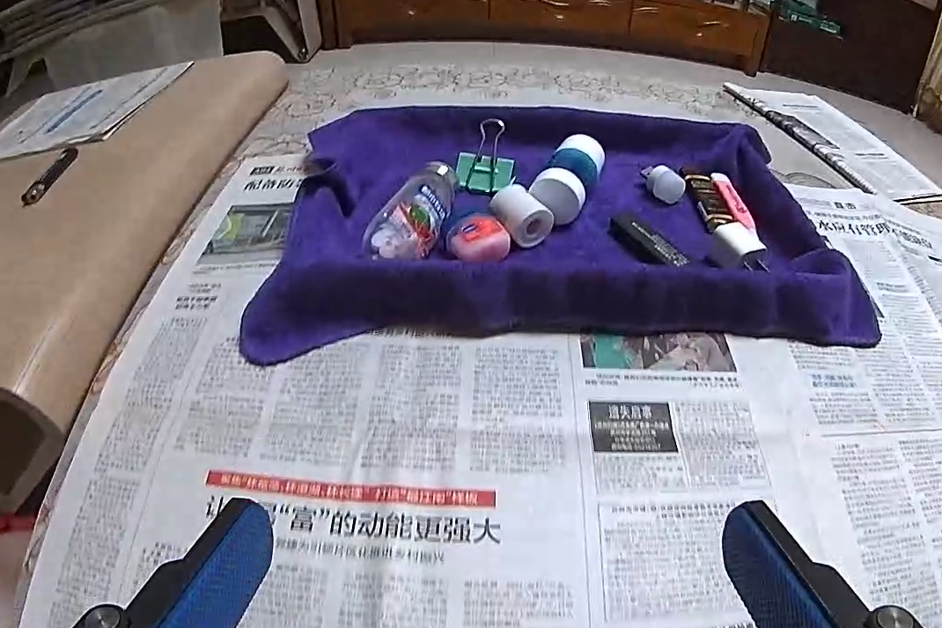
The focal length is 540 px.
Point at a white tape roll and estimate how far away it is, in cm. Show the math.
Pixel: (522, 215)
Opposite edges: (503, 188), (542, 239)
Size in the image = sqrt((542 - 503)**2 + (239 - 188)**2) = 64 px
Real size ~ 4.0 cm
Depth = focal length * real size / size in the image = 540 * 4.0 / 64 = 33.8 cm
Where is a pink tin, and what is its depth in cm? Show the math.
Pixel: (478, 239)
Opposite edges: (447, 239), (510, 239)
Size in the image = 510 - 447 = 63 px
Real size ~ 3.7 cm
Depth = focal length * real size / size in the image = 540 * 3.7 / 63 = 31.7 cm
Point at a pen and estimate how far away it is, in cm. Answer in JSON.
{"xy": [49, 177], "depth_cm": 32.1}
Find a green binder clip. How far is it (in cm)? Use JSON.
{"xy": [487, 168], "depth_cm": 37.3}
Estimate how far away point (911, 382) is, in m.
0.281
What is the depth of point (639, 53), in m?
1.937
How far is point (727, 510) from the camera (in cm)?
22.5
